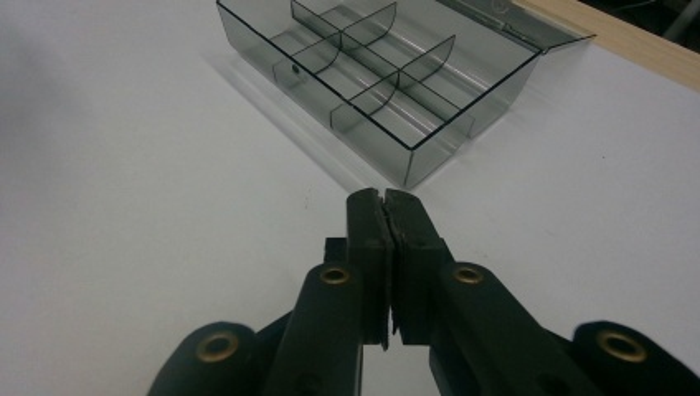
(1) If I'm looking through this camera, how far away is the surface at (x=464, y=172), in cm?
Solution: About 22.2 cm.
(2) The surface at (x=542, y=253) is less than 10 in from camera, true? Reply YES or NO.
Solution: YES
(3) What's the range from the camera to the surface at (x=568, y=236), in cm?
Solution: Around 19.8 cm.
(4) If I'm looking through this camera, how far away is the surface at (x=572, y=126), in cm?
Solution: Around 24.6 cm.
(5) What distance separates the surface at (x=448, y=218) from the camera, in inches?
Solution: Close to 8.0 in.
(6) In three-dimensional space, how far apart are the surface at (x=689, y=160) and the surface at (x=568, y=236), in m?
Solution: Best guess: 0.112 m.
